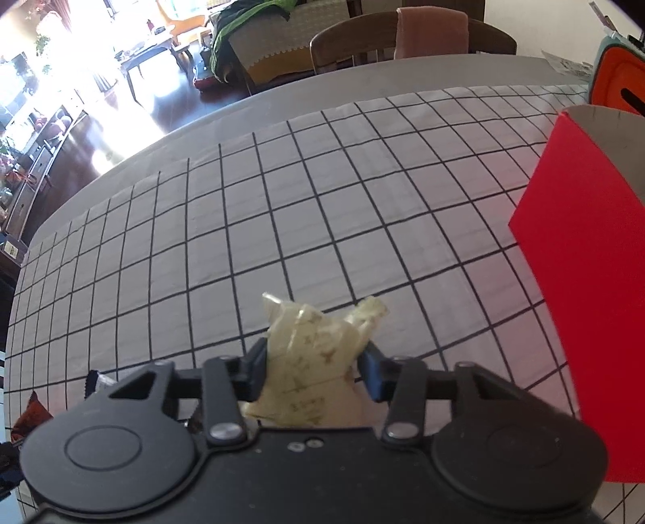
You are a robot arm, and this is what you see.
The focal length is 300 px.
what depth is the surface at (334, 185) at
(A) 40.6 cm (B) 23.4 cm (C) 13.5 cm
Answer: B
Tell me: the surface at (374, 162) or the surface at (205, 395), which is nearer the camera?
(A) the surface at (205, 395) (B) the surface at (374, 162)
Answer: A
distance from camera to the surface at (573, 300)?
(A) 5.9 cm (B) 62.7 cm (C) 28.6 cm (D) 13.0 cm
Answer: D
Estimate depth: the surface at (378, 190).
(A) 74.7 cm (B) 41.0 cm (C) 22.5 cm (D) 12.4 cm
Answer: C
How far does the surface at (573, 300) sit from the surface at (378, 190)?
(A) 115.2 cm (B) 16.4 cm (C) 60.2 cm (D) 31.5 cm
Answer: B
